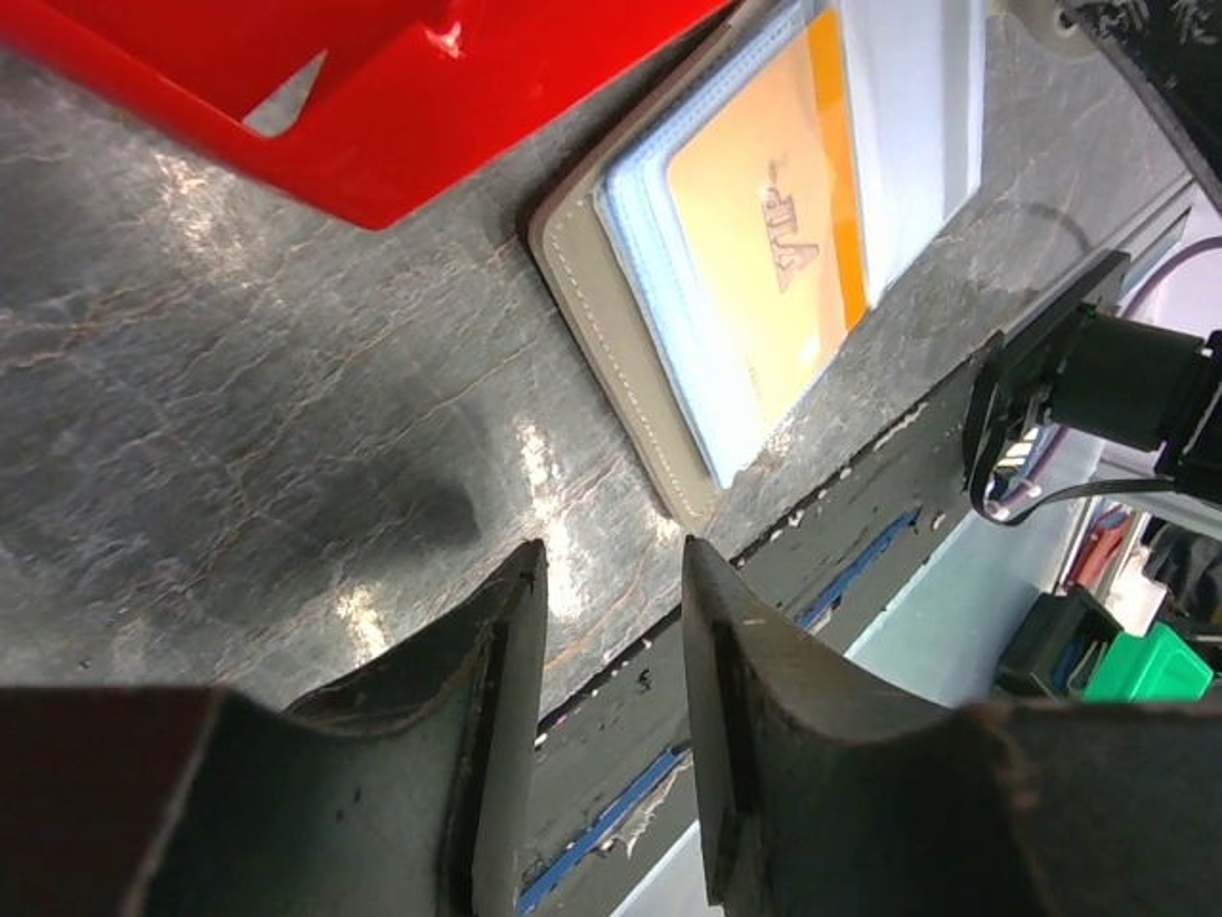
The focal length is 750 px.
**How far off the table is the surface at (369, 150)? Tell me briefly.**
It's 4.0 cm up.

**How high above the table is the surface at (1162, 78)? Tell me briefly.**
It's 5.6 cm up.

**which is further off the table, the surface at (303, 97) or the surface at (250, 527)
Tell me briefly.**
It's the surface at (303, 97).

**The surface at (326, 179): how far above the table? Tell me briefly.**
Its height is 3.6 cm.

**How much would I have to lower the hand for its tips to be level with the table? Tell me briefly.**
I'd estimate 2.1 cm.

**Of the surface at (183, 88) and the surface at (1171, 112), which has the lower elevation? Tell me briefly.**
The surface at (183, 88) is lower.

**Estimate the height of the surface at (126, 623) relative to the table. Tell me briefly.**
It's 0.0 cm up.

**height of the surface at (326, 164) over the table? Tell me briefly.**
It's 3.7 cm up.

